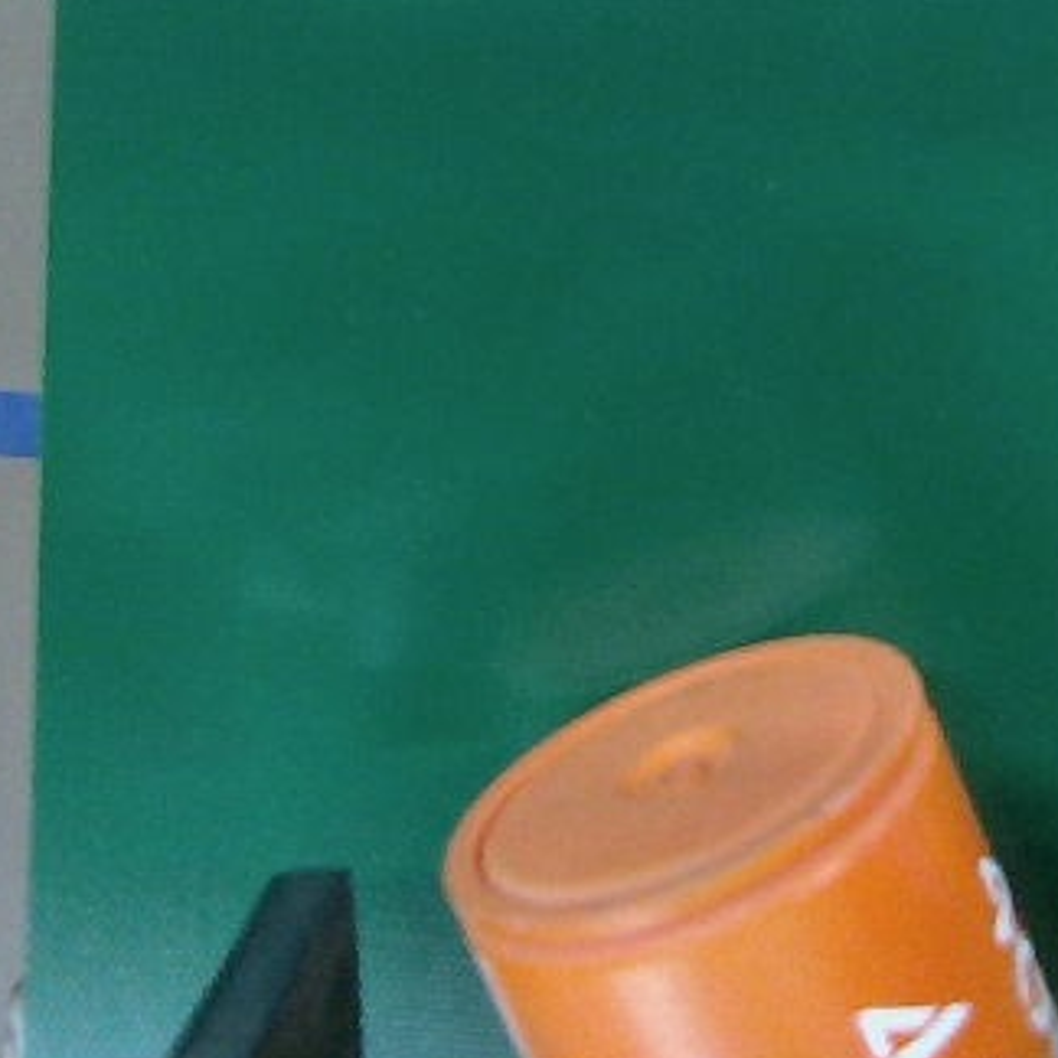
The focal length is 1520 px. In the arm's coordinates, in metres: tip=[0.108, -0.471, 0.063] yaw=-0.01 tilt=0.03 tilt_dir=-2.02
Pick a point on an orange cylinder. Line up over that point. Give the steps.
Orange cylinder: at (736, 906)
Spot straight below the gripper: (807, 896)
Gap right in the picture ≈ -0.008 m
Gap up in the picture ≈ 0.019 m
Picture right, in the arm's axes = (cos(yaw), sin(yaw)) = (cos(-0.01), sin(-0.01)) = (1.000, -0.010)
Picture up, in the arm's axes = (-sin(yaw), cos(yaw)) = (0.010, 1.000)
Move = gap right × picture right + gap up × picture up = -0.008 × (1.000, -0.010) + 0.019 × (0.010, 1.000) = (-0.008, 0.019) m
Target = tip + move = (0.108, -0.471) + (-0.008, 0.019) = (0.100, -0.452) m
Distance to move = √((-0.008)² + 0.019²) = 0.021 m
Lined up already (within 0.02 m)? 0.021 ≥ 0.02, so no
